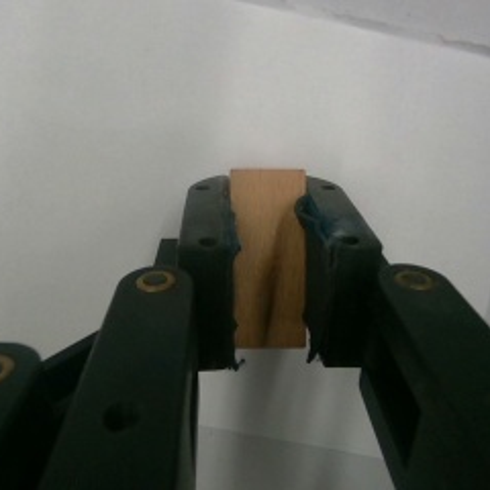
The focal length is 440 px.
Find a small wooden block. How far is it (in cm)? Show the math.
Pixel: (270, 246)
Endpoints: (267, 170), (267, 346)
Size in pixels = 346 − 170 = 176 px
True size ≈ 4.0 cm
Distance from the camera = focal length × true size / size in pixels = 440 × 4.0 / 176 = 10.0 cm
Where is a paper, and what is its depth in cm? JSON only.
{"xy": [60, 154], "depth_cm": 10.8}
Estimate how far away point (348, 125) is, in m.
0.11
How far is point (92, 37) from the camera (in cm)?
10.8
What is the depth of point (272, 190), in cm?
9.8
